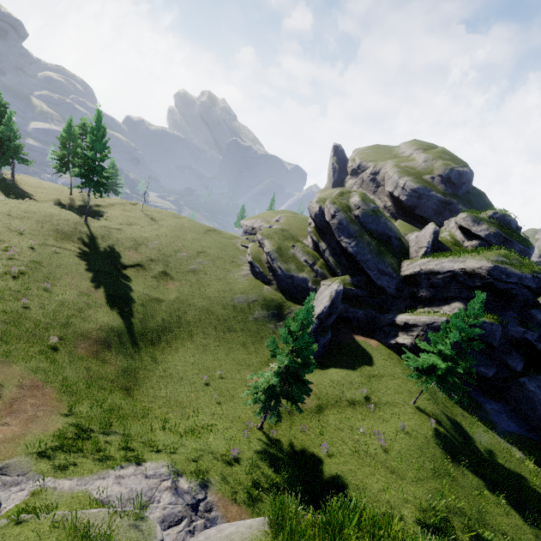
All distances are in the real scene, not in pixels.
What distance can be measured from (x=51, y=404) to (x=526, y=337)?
35.3 m

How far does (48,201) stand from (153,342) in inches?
1454

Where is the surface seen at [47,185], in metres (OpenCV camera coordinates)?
(-42.48, -16.18, 52.19)

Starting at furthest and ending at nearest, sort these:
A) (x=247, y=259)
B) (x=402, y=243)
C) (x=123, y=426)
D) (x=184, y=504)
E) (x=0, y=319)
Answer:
(x=247, y=259), (x=402, y=243), (x=0, y=319), (x=123, y=426), (x=184, y=504)

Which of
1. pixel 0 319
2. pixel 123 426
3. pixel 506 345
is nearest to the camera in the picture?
pixel 123 426

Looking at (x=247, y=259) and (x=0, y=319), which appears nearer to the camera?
(x=0, y=319)

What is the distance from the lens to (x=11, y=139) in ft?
141

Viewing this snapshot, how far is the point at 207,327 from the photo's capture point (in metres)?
31.0

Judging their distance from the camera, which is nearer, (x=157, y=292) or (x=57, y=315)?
(x=57, y=315)

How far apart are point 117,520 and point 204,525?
5.27 meters

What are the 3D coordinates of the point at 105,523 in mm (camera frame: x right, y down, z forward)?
(-4579, 7035, 7638)

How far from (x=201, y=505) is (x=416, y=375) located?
17103 millimetres

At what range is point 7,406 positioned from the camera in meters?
13.7

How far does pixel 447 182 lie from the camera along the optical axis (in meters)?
52.5

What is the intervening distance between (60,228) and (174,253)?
46.0ft

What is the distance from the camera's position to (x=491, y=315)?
77.2 feet

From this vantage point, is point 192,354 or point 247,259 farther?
point 247,259

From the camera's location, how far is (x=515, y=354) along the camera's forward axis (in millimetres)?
25251

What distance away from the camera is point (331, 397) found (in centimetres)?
2431

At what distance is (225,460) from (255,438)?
144 inches

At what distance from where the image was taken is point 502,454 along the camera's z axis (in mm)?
20942

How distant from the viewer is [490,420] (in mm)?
24553

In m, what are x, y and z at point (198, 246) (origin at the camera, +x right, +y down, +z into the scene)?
(-11.94, -3.99, 45.48)
